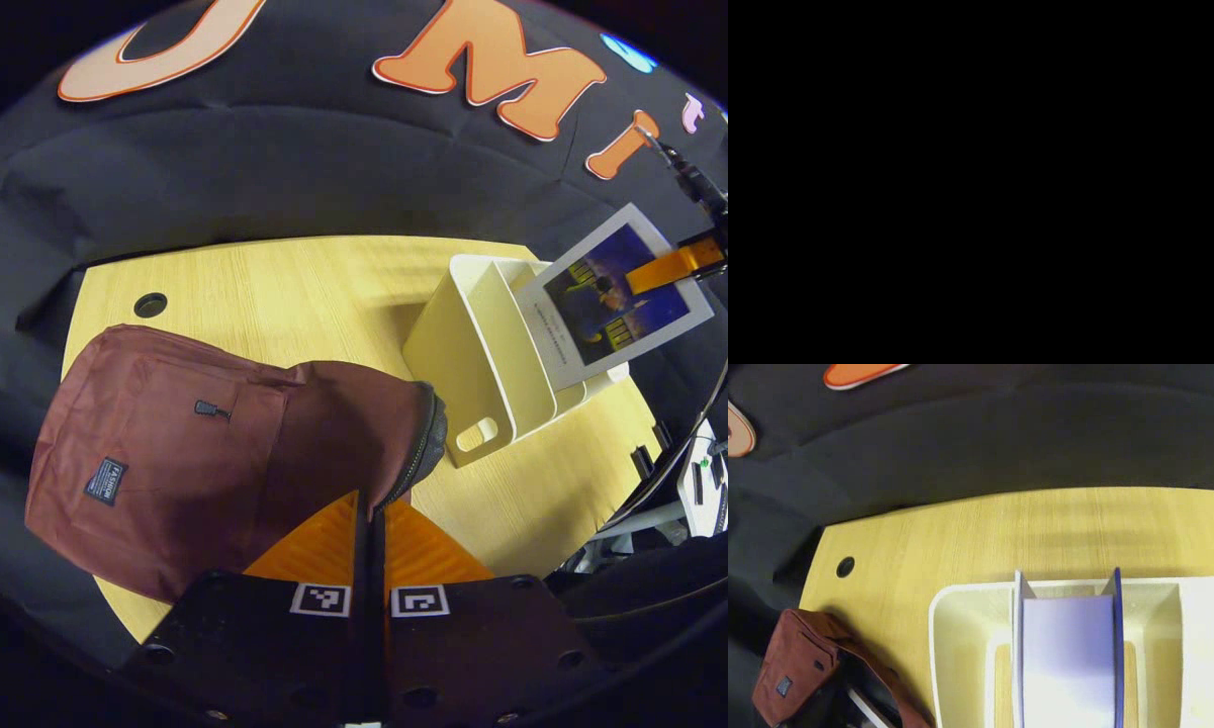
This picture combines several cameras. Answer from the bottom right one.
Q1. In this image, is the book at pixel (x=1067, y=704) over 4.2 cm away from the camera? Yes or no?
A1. yes

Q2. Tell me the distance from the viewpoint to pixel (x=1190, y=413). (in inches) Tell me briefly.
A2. The distance from the camera to pixel (x=1190, y=413) is 10.2 in.

